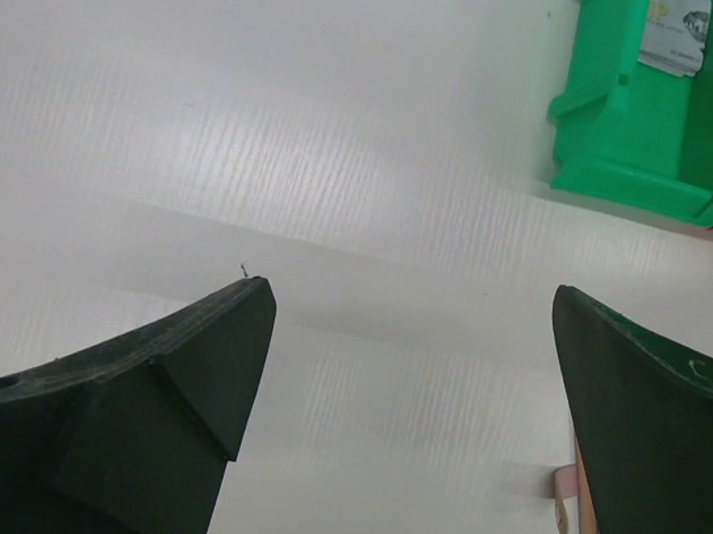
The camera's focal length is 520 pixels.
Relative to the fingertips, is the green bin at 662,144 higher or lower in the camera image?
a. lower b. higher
b. higher
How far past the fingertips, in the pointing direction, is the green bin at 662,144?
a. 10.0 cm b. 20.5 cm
b. 20.5 cm
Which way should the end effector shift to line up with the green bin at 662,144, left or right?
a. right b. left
a. right
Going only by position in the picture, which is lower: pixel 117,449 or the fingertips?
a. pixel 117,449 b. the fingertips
a. pixel 117,449
